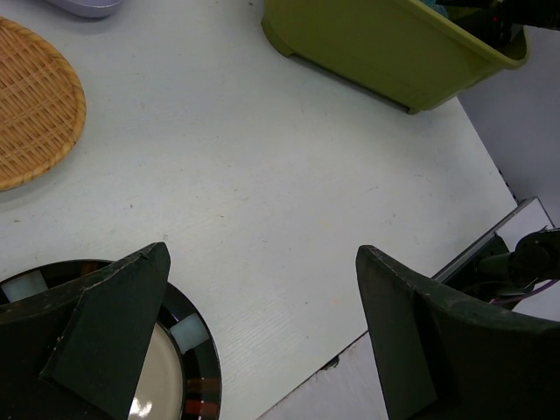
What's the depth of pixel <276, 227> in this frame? 41.0 centimetres
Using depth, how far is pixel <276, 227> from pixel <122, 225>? 16.9 centimetres
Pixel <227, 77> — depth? 44.3 centimetres
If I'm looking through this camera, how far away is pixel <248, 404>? 33.6 centimetres
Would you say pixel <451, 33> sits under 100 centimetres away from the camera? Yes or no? Yes
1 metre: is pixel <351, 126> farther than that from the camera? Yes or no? No
